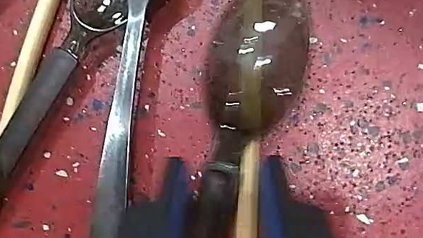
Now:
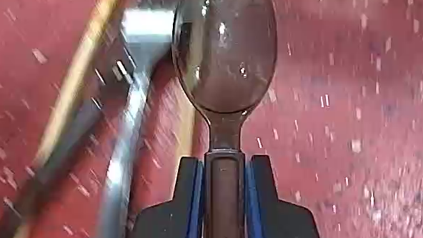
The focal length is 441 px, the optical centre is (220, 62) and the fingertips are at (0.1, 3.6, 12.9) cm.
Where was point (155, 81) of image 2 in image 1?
[151, 18]
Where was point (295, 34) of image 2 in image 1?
out of view
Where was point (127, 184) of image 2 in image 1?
[124, 156]
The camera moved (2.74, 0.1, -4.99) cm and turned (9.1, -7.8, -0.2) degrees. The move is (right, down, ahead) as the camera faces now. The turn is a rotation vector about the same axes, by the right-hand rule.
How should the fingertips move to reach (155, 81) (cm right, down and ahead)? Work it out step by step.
In image 1: (151, 18)
Lens distortion: small
Corrected for the turn = (151, 18) rotated by (-9.1, 7.8, 0.2) degrees = (212, 88)
Shift in x = 212 − 155 = 57 px
Pixels from centre = 212 − 220 = -8 px
Depth = (focal length × move right − pixels from centre × move ahead) ÷ shift = (441 × 2.74 − (-8) × (-4.99)) ÷ 57 = (1208.34 − 39.92) ÷ 57 = 1168.42 ÷ 57 = 20.5 cm
Right of the camera = (x − centre x) × depth ÷ focal length = (155 − 220) × 20.5 ÷ 441 = -3.0 cm
Down from the camera = (y − centre y) × depth ÷ focal length = (81 − 62) × 20.5 ÷ 441 = 0.9 cm
From the fingertips = (right, down, depth) − fingertips = (-3.0, 0.9, 20.5) − (0.1, 3.6, 12.9) = (-3.1, -2.7, 7.6) cm
Would the fingertips close on that exact spot? no
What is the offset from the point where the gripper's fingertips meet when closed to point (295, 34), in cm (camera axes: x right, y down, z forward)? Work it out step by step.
In image 1: out of view, so can't triangulate
Depth ≈ 19.9 cm
Right of the camera = (x − centre x) × depth ÷ focal length = (295 − 220) × 19.9 ÷ 441 = 3.4 cm
Down from the camera = (y − centre y) × depth ÷ focal length = (34 − 62) × 19.9 ÷ 441 = -1.3 cm
From the fingertips = (right, down, depth) − fingertips = (3.4, -1.3, 19.9) − (0.1, 3.6, 12.9) = (3.3, -4.9, 7.0) cm
Would the fingertips close on that exact spot? no
